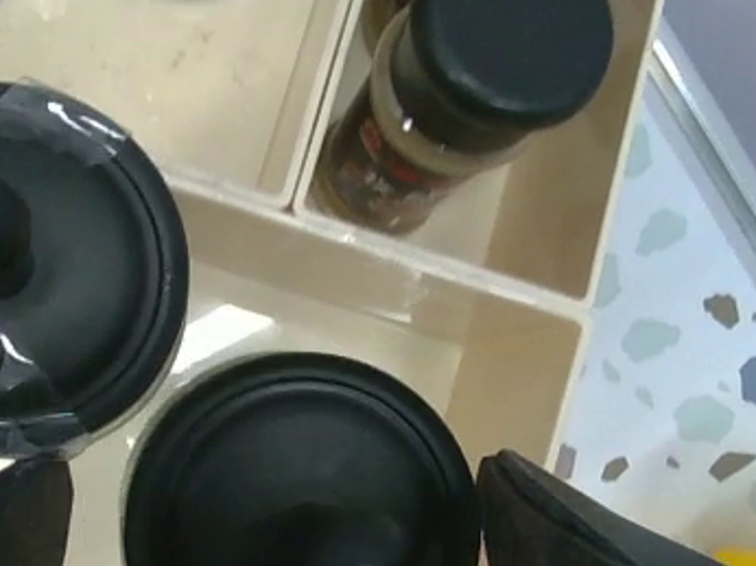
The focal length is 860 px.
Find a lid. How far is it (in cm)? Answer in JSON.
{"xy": [300, 510], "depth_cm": 13.2}
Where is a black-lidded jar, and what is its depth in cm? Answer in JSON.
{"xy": [501, 49], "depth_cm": 16.1}
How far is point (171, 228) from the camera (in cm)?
14.6
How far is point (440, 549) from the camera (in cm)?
14.0
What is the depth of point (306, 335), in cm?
25.9
